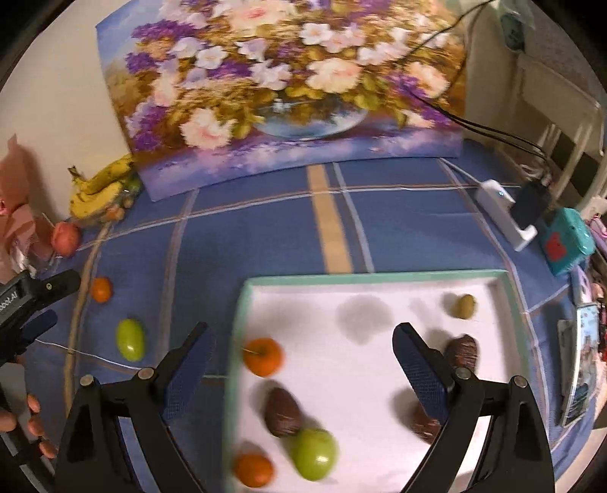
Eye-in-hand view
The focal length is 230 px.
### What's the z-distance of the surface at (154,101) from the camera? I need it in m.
Roughly 0.237 m.

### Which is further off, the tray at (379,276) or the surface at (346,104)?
The surface at (346,104).

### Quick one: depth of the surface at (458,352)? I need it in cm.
Roughly 15.8 cm.

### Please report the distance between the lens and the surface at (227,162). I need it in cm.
Roughly 33.3 cm.

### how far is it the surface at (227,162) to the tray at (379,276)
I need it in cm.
Roughly 28.5 cm.

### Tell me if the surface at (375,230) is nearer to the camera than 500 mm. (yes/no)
Yes.

